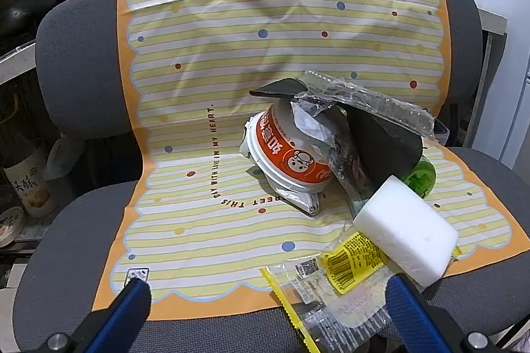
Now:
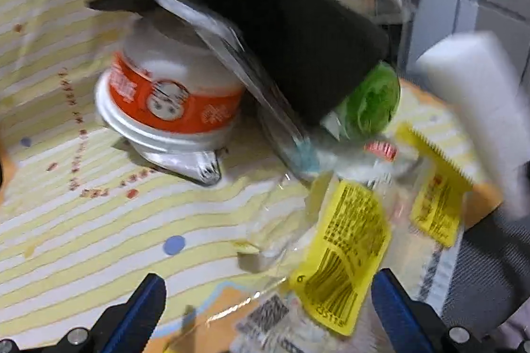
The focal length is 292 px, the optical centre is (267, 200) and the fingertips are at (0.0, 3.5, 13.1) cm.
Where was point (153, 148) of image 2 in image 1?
[282, 186]
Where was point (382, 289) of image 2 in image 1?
[398, 293]
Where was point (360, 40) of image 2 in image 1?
[409, 152]
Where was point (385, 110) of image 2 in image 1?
[421, 190]
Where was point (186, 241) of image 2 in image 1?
[295, 245]
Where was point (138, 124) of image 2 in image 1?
[277, 169]
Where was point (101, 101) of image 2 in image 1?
[252, 146]
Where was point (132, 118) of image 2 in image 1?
[274, 164]
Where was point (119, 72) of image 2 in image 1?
[270, 132]
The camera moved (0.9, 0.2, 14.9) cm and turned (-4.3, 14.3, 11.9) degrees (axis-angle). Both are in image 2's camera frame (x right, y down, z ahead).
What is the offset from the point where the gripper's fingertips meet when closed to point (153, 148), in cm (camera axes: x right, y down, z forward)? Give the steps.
Same point in image 1: (282, 186)
Lens distortion: too large to triangulate
Depth ≈ 21.8 cm
Right of the camera ≈ -9.1 cm
Down from the camera ≈ -4.2 cm
Offset = (right, down, depth) − fingertips = (-9.1, -4.2, 21.8) − (0.0, 3.5, 13.1) = (-9.1, -7.7, 8.7) cm
If I closed now, would that point be between the fingertips? no
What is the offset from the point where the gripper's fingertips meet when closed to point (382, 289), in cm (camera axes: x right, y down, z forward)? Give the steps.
Same point in image 1: (398, 293)
Lens distortion: too large to triangulate
Depth ≈ 10.3 cm
Right of the camera ≈ 4.4 cm
Down from the camera ≈ 3.4 cm
Offset = (right, down, depth) − fingertips = (4.4, 3.4, 10.3) − (0.0, 3.5, 13.1) = (4.4, -0.1, -2.8) cm
If I closed now, would that point be between the fingertips? maybe
